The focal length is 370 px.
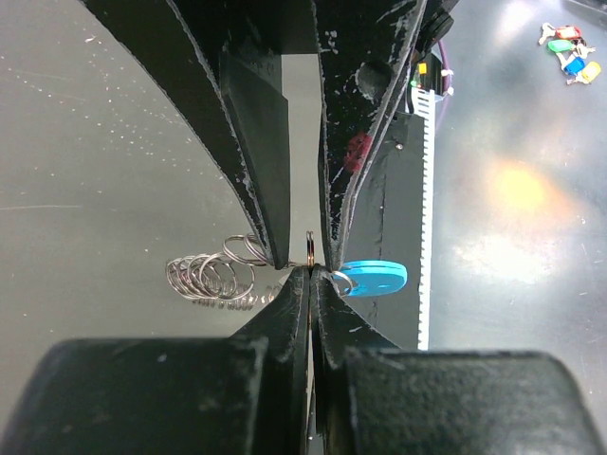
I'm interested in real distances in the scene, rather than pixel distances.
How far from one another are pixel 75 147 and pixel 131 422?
43.6cm

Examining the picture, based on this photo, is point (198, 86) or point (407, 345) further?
point (407, 345)

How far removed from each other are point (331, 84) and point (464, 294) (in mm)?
435

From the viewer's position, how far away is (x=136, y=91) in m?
0.42

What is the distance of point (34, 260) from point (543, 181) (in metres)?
0.64

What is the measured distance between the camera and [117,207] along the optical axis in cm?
38.2

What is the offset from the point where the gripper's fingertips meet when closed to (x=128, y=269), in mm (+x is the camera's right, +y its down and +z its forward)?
(-181, 22, 220)

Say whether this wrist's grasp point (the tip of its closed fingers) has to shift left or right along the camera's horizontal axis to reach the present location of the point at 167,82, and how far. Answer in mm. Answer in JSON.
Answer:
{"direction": "left", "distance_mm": 33}

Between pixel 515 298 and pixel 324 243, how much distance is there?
1.444ft

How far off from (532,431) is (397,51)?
0.06 meters

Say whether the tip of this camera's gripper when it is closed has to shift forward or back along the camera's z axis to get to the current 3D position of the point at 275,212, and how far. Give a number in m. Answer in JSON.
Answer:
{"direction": "back", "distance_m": 0.021}

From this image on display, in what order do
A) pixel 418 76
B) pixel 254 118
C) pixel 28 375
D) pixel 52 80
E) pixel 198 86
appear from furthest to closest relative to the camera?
pixel 418 76, pixel 52 80, pixel 28 375, pixel 254 118, pixel 198 86

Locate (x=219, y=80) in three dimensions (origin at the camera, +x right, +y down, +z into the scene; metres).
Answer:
(-0.020, -0.033, 0.083)

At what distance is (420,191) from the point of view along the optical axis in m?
0.47

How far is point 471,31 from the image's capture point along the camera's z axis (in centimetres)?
57.8

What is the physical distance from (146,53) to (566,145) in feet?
2.16

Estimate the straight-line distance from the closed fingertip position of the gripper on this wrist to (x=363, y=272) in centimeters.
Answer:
2.8

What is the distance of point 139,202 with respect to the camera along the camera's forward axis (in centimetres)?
38.8

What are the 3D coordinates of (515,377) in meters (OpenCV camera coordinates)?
(0.018, 0.013, 0.032)

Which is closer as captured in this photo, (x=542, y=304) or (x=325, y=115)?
(x=325, y=115)

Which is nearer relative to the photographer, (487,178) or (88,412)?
(88,412)

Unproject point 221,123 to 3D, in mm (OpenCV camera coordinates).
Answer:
(-22, -26, 93)

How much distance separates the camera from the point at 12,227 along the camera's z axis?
0.35 meters

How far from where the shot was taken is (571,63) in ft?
1.98

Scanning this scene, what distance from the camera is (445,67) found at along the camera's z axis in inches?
21.15

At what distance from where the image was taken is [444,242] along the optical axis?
46.6 centimetres

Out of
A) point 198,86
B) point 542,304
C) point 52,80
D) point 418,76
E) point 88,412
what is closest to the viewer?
point 88,412
